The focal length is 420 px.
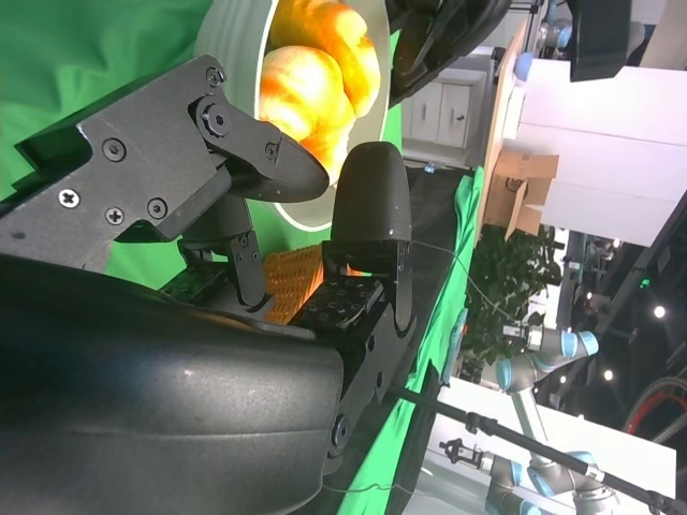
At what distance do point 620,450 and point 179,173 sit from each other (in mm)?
2206

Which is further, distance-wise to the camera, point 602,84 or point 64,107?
point 602,84

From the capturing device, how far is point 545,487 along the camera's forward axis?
150.0cm

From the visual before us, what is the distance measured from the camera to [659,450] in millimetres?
1761

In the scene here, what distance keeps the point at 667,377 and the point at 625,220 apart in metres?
3.219

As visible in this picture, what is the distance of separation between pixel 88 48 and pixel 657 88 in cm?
259.2

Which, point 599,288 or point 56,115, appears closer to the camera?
point 56,115

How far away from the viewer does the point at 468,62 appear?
2084mm

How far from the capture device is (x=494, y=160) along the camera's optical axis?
7.590ft

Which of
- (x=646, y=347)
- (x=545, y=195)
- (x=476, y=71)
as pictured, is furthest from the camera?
(x=646, y=347)

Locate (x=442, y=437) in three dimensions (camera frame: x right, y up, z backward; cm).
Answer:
(34.5, -66.5, -152.7)

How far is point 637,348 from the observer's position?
500.0cm

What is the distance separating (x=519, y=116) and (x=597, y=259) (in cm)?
363.0

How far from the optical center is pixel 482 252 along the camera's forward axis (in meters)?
4.486

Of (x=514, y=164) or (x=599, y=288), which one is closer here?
(x=514, y=164)

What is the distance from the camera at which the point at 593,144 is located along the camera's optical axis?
7.697 ft

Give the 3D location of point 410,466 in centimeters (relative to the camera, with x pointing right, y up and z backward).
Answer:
(17.5, -59.6, -117.9)

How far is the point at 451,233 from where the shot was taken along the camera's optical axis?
125.0 cm

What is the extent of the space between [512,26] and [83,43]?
244.5 cm

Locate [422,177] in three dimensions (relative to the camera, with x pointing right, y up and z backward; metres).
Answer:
(0.244, 0.263, -1.389)

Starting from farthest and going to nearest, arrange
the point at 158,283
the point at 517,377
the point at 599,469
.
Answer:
the point at 517,377
the point at 599,469
the point at 158,283

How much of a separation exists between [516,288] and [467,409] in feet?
9.669

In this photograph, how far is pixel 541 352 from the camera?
1274 millimetres
